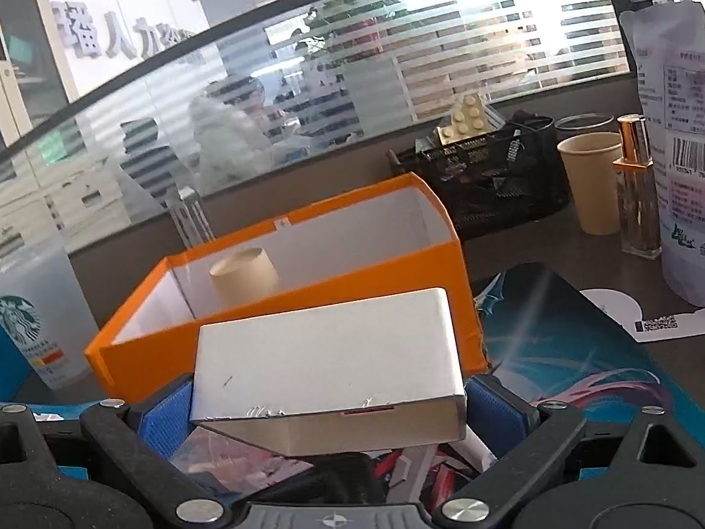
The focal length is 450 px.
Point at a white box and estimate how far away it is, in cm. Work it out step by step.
Pixel: (326, 353)
Edge pixels: (311, 308), (335, 452)
Size in pixels = √((335 - 311)² + (452 - 308)²) = 146 px
True size ≈ 4.1 cm
Distance from the camera = focal length × true size / size in pixels = 450 × 4.1 / 146 = 12.6 cm
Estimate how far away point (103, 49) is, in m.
2.291
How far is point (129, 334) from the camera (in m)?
0.374
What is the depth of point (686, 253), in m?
0.257
